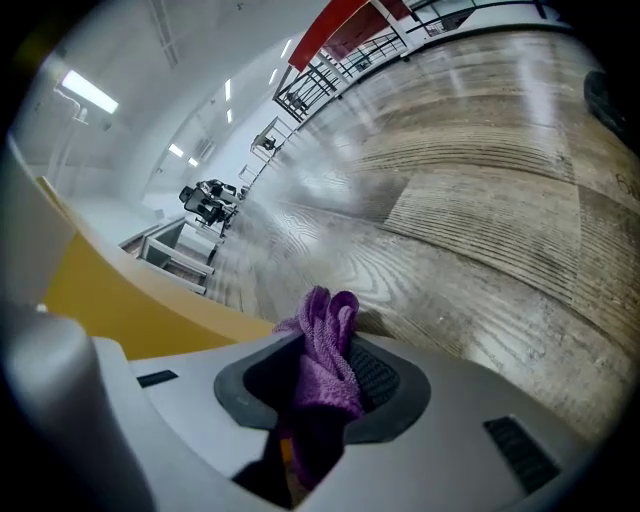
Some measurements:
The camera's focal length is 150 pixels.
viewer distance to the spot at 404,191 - 15.0 centimeters
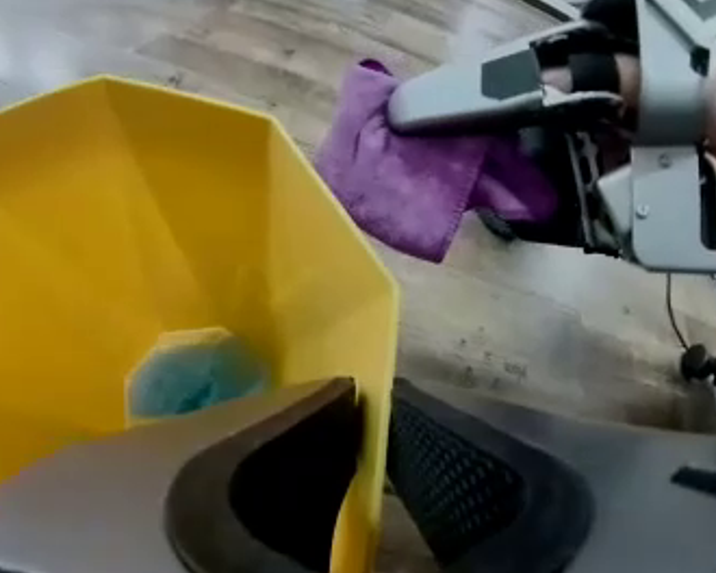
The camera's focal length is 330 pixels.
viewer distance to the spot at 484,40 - 92.5 centimeters
